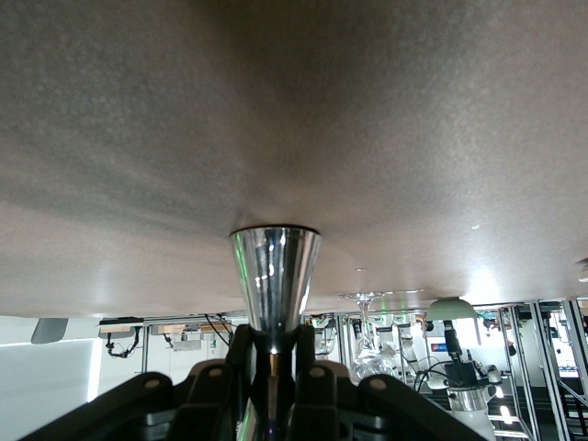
How far back from the lens is the point at (517, 178) in m? Use a full sentence. In this image, the depth of the point at (517, 178) is roughly 0.106 m.
Which one is more distant from the lens: the point at (171, 256) or the point at (482, 118)? Use a full sentence. Depth comparison of the point at (171, 256) and the point at (482, 118): the farther is the point at (171, 256).
Give me the depth of the point at (250, 382). Report lengths in m. Use a full sentence. The range from the camera to the point at (250, 382) is 0.142 m.
Which is nearest the camera out of the point at (9, 133) and the point at (27, 233)? Use a full sentence. Comparing the point at (9, 133) and the point at (27, 233), the smaller distance from the camera belongs to the point at (9, 133).
